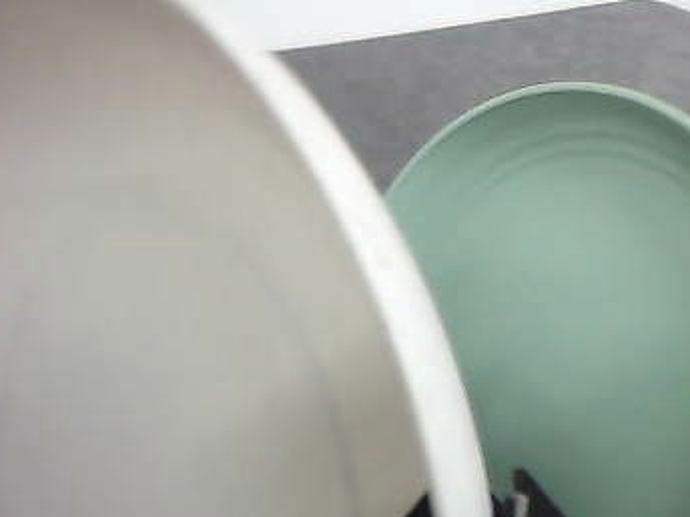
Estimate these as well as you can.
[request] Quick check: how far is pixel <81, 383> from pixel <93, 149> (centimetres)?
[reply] Roughly 4.5cm.
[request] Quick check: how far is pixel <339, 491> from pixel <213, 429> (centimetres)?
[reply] Roughly 2.9cm.
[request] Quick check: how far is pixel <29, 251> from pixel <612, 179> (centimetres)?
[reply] Roughly 20.6cm.
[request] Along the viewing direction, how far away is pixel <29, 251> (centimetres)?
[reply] Looks like 19.2cm.
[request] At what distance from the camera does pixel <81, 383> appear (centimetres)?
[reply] Depth: 18.7cm.
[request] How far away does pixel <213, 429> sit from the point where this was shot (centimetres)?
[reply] Estimated at 16.9cm.
